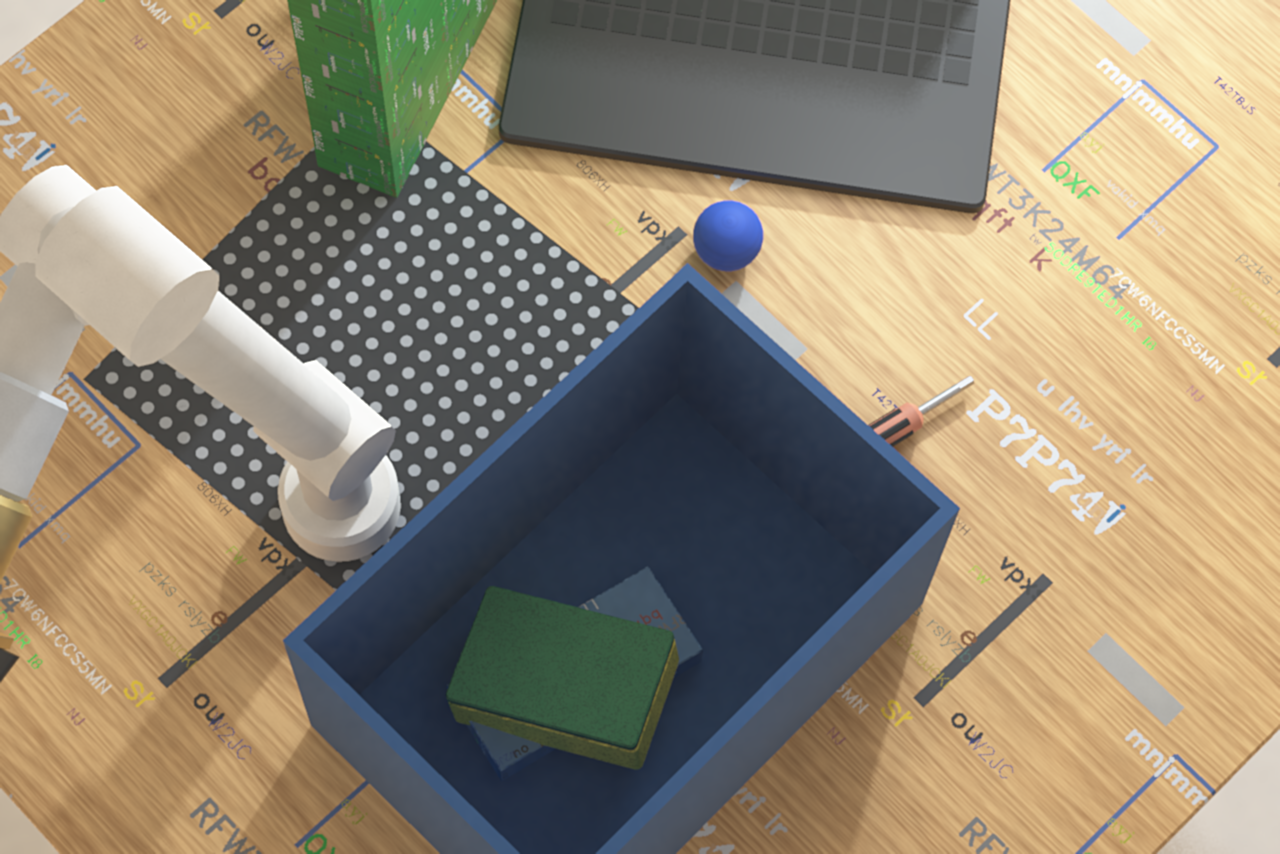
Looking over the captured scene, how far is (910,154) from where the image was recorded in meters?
1.740

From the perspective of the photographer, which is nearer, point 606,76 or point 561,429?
point 561,429

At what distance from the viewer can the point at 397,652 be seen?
1618mm

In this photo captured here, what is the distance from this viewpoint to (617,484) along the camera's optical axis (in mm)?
1669

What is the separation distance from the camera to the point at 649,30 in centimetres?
176.6

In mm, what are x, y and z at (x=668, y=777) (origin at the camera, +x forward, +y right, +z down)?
(1606, 16, 199)

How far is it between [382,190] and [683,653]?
1.154 feet

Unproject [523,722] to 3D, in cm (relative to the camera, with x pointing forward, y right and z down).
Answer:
(156.7, -6.4, 16.4)

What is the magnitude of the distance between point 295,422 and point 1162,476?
545 millimetres

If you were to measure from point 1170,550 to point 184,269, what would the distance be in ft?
2.335

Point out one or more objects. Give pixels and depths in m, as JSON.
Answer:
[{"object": "ball", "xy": [728, 235], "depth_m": 1.686}]

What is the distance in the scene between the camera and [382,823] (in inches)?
62.85

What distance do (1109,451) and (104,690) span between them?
0.605m

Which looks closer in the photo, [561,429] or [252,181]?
[561,429]

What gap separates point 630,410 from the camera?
1635 mm

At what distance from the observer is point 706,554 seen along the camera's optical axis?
5.428ft

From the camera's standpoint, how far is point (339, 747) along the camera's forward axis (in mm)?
1590
